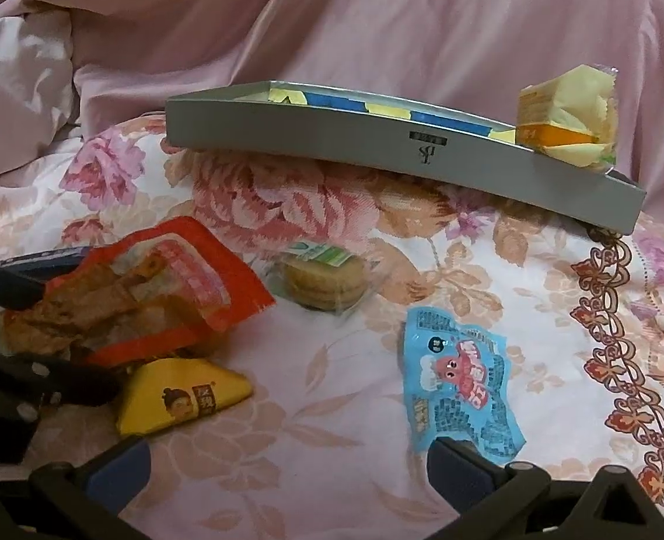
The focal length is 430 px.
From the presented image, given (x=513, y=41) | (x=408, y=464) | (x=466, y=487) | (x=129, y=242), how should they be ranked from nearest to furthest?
(x=466, y=487), (x=408, y=464), (x=129, y=242), (x=513, y=41)

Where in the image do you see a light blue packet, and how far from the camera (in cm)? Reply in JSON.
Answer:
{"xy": [458, 386], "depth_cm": 18.7}

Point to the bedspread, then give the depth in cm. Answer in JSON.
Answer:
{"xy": [315, 455], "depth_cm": 15.9}

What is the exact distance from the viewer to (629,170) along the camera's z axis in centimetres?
55.3

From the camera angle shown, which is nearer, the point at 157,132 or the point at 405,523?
the point at 405,523

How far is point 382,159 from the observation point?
267 millimetres

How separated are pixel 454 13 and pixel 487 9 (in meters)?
0.044

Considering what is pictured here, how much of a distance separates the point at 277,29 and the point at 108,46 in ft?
0.681

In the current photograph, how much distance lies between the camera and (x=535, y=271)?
292mm

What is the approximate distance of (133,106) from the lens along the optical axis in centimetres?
43.9

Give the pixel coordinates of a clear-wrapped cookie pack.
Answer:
[324,279]

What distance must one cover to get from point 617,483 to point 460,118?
46.6 cm

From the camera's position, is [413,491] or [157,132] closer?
[413,491]

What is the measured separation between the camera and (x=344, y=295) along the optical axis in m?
0.239

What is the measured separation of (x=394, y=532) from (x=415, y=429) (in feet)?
0.162

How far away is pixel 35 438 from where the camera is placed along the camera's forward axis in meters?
0.138

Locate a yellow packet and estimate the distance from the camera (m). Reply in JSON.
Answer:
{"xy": [184, 396], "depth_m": 0.166}

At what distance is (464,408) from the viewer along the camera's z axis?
0.177 m

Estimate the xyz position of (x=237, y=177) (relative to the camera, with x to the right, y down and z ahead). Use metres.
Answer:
(-0.070, -0.072, 0.320)

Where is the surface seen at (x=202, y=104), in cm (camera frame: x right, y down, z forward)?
(-8.3, -11.4, 26.6)

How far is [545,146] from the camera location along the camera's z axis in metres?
0.231
